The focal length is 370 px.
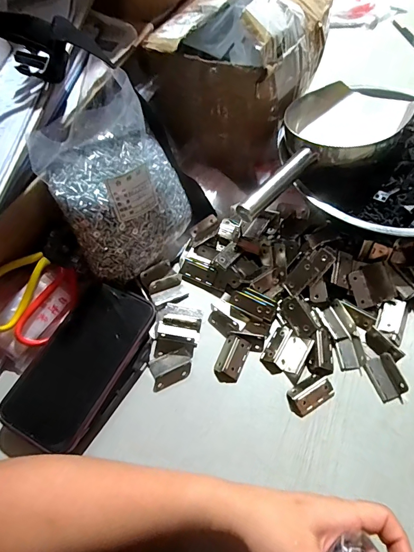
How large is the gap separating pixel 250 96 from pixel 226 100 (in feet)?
0.093

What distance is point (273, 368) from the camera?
37.6cm

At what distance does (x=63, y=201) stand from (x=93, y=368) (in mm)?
205

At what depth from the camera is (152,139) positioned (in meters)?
0.376

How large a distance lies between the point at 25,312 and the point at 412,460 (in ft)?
1.286

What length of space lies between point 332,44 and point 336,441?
64.9 cm

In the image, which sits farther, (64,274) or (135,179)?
(64,274)

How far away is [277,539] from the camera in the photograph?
239 millimetres

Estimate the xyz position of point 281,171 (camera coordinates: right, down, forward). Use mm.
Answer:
(76, -106, 375)

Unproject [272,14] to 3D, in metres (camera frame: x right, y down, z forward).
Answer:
(0.066, -0.263, 0.372)

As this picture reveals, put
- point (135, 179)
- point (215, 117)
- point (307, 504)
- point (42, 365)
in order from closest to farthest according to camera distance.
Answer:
point (307, 504) < point (135, 179) < point (42, 365) < point (215, 117)

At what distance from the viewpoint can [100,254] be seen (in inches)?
14.89

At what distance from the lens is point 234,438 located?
13.62 inches

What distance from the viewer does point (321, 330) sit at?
1.283 ft

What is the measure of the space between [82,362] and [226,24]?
1.320 ft

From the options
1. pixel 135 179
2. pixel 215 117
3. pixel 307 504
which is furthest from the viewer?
pixel 215 117

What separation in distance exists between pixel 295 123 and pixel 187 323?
27.1cm

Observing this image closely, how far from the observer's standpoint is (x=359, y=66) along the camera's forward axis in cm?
62.6

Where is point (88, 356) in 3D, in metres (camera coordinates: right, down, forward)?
(-0.137, 0.094, 0.429)

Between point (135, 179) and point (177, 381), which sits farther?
point (177, 381)

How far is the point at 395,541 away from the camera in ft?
0.858

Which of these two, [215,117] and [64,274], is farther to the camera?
[215,117]

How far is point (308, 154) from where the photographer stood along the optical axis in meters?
0.387
